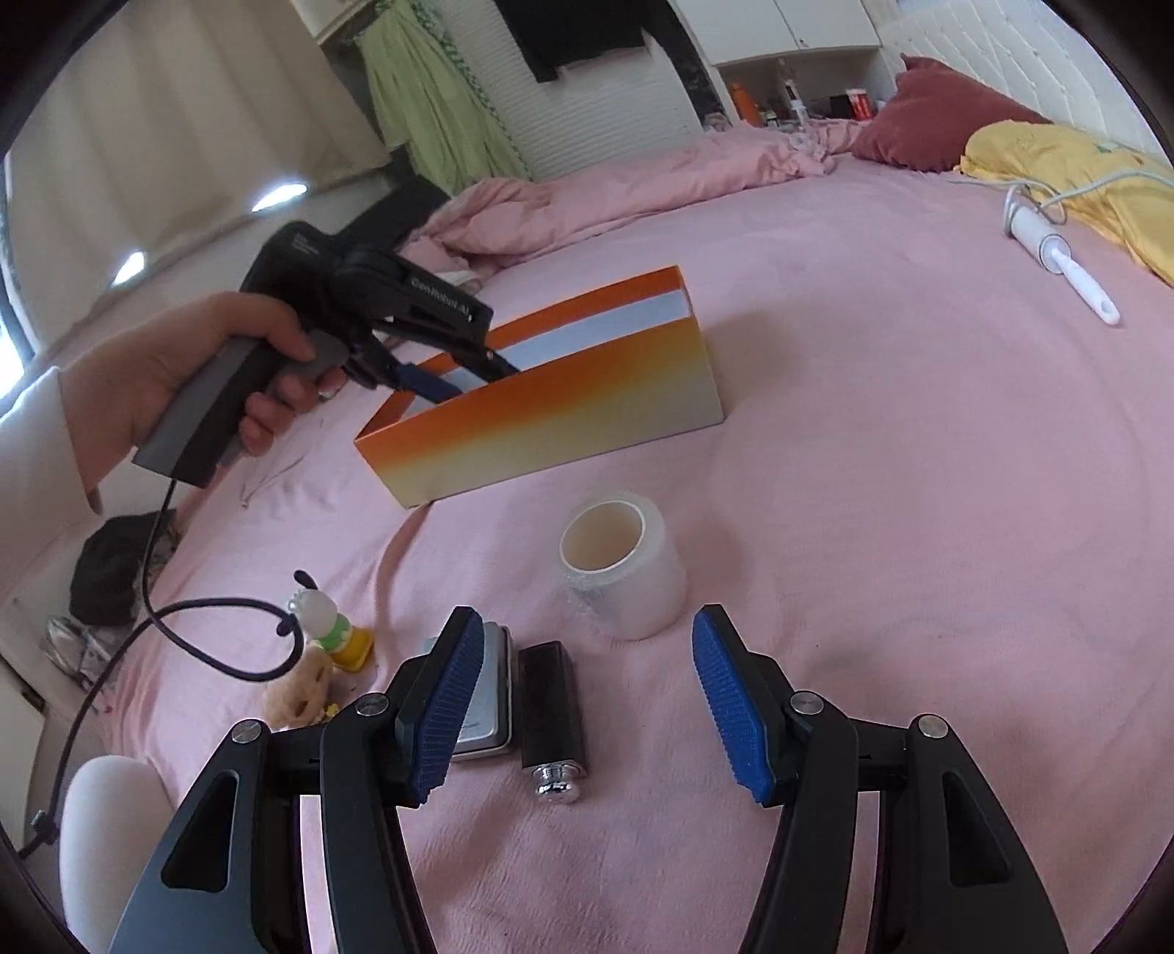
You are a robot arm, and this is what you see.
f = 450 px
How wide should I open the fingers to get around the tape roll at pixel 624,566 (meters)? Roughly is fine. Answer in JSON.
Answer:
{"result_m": 0.04}
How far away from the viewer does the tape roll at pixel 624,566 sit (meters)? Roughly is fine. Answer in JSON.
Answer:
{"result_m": 0.15}
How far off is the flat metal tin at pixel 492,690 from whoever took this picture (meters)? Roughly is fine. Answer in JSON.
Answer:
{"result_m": 0.15}
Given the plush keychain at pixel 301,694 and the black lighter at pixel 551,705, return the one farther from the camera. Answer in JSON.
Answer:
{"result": "plush keychain"}
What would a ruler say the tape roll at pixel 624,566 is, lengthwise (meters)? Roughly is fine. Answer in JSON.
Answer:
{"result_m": 0.06}
